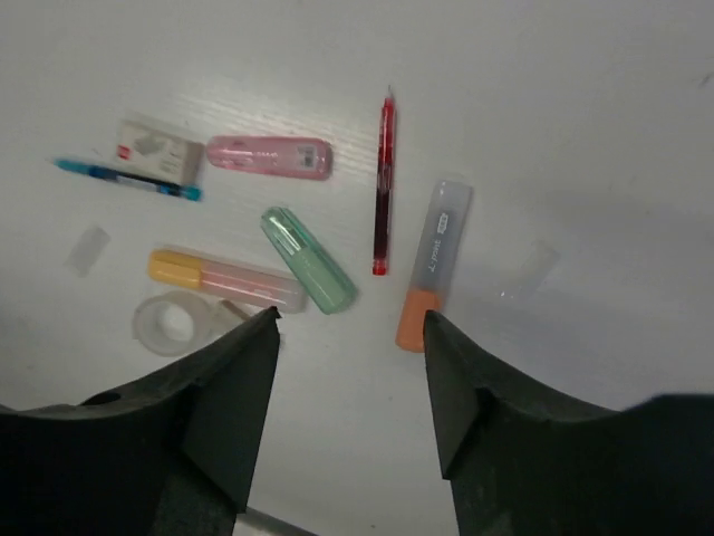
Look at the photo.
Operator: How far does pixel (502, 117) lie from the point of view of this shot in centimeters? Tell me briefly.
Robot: Its depth is about 27.6 centimetres.
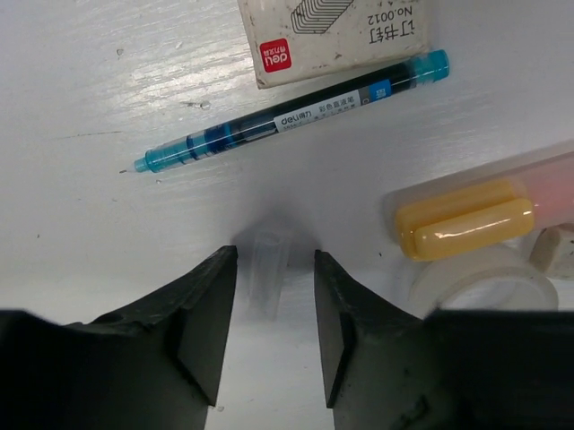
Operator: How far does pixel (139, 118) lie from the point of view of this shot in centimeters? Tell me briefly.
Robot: Its depth is about 13.2 centimetres.
